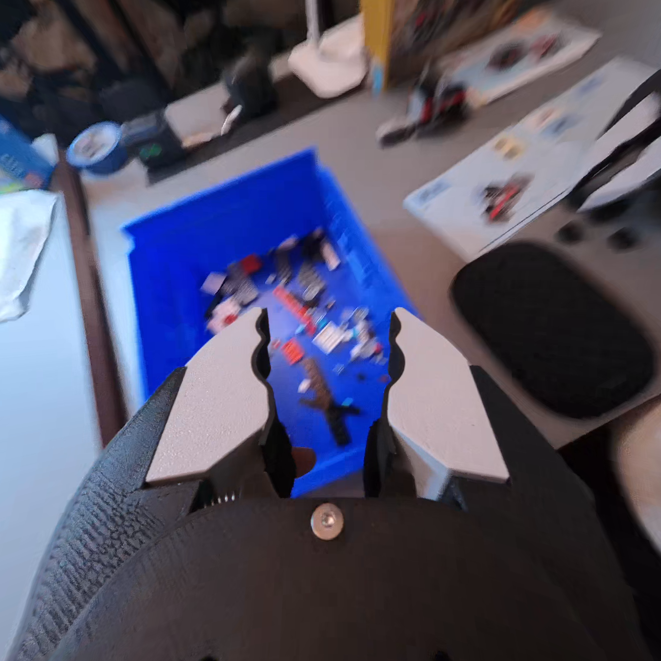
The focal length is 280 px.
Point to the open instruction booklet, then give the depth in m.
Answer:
(501,171), 0.365 m

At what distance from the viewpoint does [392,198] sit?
37.5cm

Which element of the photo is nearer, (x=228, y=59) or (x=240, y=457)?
(x=240, y=457)

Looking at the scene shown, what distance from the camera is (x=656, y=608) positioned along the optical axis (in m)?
0.26

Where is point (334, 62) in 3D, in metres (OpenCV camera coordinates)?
(0.006, -0.480, 0.496)

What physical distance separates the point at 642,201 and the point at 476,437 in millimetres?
450

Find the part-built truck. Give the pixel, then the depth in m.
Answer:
(425, 107), 0.371 m

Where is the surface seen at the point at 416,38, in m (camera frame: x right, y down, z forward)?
(0.128, -0.436, 0.413)

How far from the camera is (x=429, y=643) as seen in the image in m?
0.04

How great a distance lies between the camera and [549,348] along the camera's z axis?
262 millimetres

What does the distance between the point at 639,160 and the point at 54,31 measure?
2555 mm

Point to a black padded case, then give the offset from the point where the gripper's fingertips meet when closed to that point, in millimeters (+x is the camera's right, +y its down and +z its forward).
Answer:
(547, 329), offset (211, 8, 126)

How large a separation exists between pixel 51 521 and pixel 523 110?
29.12 inches

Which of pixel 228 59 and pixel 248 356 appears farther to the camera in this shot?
pixel 228 59

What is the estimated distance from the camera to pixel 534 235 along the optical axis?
0.33 meters

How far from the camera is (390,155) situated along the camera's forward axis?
40.3 centimetres

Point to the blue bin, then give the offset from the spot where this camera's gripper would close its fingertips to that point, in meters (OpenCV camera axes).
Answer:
(221, 221), offset (-0.121, -0.112, 0.166)

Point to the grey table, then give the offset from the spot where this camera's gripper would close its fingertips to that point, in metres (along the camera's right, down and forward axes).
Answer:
[357,143], offset (0.042, -0.274, 0.277)

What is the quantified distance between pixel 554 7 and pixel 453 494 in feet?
2.62

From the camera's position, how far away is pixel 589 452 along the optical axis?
30.4 cm

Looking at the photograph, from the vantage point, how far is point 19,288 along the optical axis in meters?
0.35

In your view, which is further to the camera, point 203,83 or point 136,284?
point 203,83
